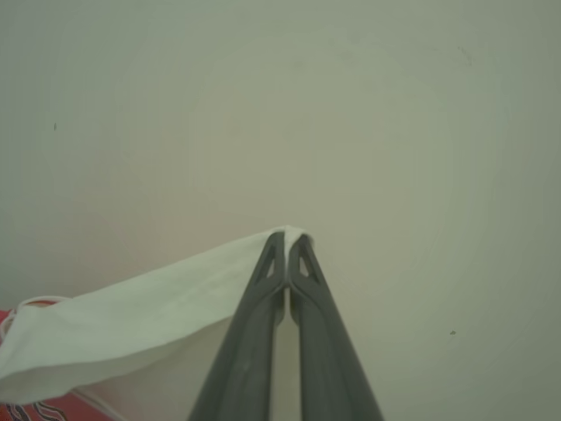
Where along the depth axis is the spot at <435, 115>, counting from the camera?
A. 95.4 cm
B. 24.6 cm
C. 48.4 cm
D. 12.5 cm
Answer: B
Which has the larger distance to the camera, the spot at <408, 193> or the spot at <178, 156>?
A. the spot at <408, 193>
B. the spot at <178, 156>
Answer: B
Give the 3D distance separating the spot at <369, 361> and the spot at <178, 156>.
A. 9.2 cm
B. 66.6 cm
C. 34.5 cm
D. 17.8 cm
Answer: C
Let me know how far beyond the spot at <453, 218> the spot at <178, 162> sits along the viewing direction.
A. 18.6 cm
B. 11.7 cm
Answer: B
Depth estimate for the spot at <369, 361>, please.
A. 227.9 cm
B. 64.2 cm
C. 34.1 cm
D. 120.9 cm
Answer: C
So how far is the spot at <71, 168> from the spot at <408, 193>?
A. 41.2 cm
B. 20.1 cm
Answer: A
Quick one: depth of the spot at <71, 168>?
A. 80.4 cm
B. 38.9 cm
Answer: B
